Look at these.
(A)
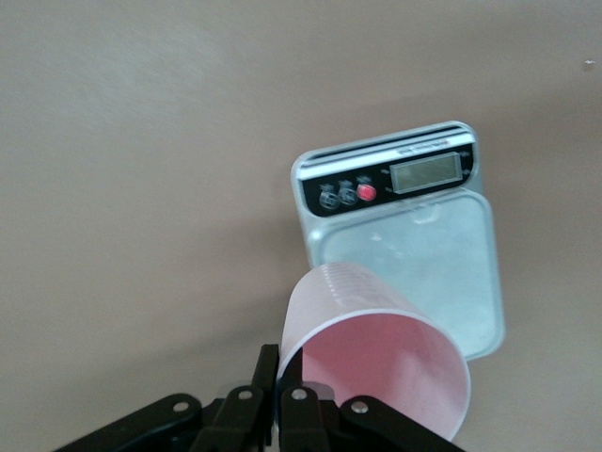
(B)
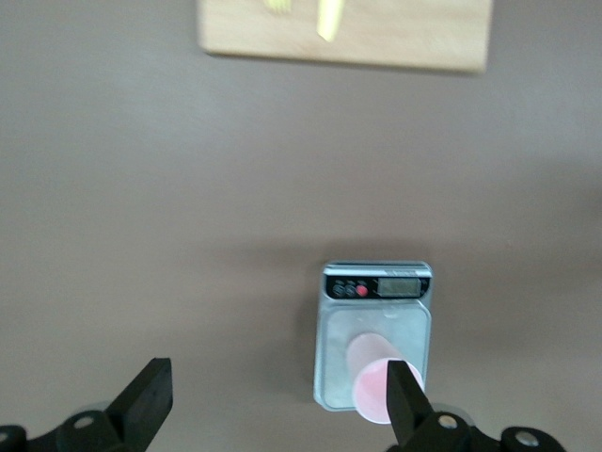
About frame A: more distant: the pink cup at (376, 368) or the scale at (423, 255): scale
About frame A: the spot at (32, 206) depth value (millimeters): 267
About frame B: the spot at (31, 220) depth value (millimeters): 421
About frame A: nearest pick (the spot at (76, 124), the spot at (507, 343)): spot at (76, 124)
